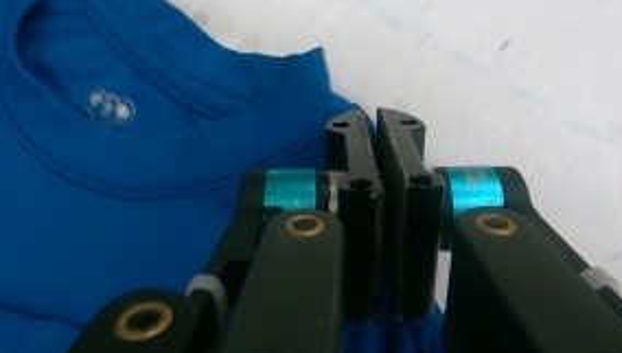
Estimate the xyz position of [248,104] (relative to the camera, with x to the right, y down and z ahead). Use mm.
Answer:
(-17, -20, 133)

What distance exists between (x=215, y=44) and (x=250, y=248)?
0.092 meters

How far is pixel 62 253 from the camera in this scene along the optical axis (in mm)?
126

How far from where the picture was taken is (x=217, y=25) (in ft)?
0.522

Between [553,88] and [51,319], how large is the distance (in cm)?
14.8

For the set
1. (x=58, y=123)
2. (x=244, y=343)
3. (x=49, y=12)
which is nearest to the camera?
(x=244, y=343)

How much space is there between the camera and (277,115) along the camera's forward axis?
12.6 centimetres

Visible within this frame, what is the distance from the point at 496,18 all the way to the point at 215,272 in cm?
12.3

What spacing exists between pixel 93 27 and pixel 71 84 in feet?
0.076

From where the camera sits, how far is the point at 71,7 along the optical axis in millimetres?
164

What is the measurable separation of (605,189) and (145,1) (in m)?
0.152

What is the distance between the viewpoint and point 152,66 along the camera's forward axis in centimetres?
14.8

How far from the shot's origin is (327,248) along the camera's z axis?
68 mm

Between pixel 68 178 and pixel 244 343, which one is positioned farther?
pixel 68 178

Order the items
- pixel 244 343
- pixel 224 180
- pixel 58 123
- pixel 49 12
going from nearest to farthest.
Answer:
1. pixel 244 343
2. pixel 224 180
3. pixel 58 123
4. pixel 49 12

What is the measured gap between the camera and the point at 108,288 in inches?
4.77

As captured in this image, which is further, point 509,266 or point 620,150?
point 620,150

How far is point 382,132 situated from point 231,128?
0.042 metres

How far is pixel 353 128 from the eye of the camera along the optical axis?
0.106 meters

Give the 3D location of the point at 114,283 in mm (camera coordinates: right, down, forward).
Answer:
(-49, 27, 122)

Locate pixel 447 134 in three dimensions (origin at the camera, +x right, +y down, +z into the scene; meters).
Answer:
(0.038, -0.012, 0.132)

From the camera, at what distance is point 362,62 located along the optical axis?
0.479ft

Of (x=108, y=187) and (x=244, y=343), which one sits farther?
(x=108, y=187)
